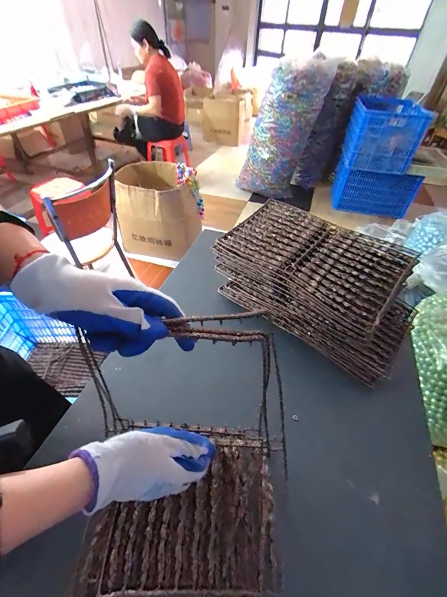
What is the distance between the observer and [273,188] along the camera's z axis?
242.5cm

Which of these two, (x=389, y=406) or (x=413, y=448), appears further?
(x=389, y=406)

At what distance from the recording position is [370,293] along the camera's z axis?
50.3 cm

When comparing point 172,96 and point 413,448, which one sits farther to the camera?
point 172,96

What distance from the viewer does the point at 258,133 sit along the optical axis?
2.24m

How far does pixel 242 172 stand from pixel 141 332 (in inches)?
102.45

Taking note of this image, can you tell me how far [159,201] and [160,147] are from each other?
1.11 m

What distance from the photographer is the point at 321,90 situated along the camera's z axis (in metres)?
1.96

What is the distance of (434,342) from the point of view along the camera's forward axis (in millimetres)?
944

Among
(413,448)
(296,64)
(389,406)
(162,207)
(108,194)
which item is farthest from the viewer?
(296,64)

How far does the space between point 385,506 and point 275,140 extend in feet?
7.69

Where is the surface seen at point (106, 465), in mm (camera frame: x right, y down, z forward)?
(-114, 163, 269)

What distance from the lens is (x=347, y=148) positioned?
2.41 m

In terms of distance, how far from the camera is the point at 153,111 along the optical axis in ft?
7.19

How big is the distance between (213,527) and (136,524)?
100 millimetres

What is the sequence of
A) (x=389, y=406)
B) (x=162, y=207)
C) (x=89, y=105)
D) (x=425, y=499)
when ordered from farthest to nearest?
(x=89, y=105)
(x=162, y=207)
(x=389, y=406)
(x=425, y=499)

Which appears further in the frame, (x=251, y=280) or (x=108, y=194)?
(x=108, y=194)

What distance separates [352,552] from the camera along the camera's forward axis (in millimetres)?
428

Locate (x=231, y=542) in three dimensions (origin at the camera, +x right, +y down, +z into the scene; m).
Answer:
(0.010, 0.311, 0.352)

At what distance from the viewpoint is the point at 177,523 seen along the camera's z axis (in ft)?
1.18

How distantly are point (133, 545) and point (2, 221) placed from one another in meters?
0.41

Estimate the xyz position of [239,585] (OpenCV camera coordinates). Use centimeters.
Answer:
(1.9, 33.7, 32.4)

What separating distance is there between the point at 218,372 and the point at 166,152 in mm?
2404
